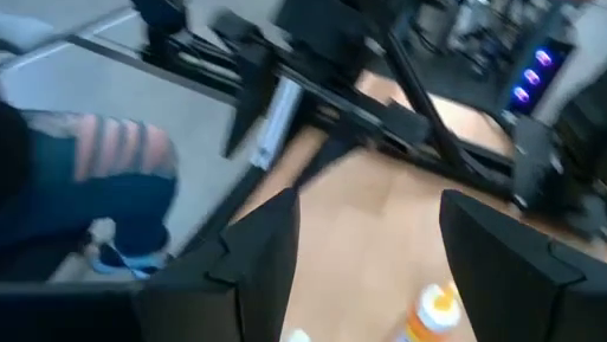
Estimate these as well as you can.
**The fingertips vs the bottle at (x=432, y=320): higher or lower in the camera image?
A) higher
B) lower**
A

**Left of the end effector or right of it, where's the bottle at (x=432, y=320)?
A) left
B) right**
B

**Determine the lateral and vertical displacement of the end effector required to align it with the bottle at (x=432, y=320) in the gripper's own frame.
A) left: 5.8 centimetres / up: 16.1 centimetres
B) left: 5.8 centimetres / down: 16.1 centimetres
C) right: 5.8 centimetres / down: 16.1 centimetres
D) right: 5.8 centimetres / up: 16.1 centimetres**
C

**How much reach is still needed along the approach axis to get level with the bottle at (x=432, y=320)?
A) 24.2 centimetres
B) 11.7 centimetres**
B

